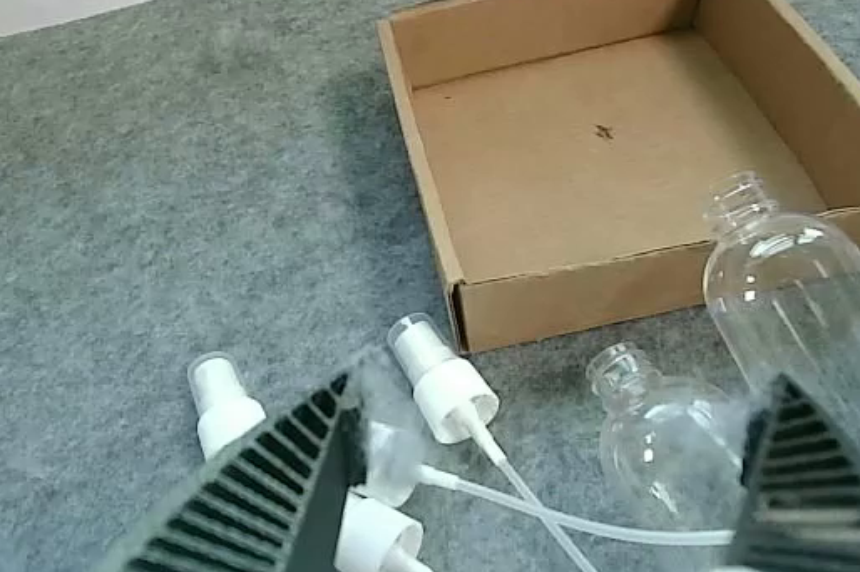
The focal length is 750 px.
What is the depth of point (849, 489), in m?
0.09
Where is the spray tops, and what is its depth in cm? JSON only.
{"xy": [444, 387], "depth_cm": 23.1}
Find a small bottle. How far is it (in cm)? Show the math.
Pixel: (661, 430)
Edges: (651, 528), (669, 376)
Size in the image = sqrt((669 - 651)^2 + (528 - 376)^2) = 153 px
True size: about 4.9 cm
Depth = focal length * true size / size in the image = 750 * 4.9 / 153 = 24.0 cm
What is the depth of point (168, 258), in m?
0.31
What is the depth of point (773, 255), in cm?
20.5
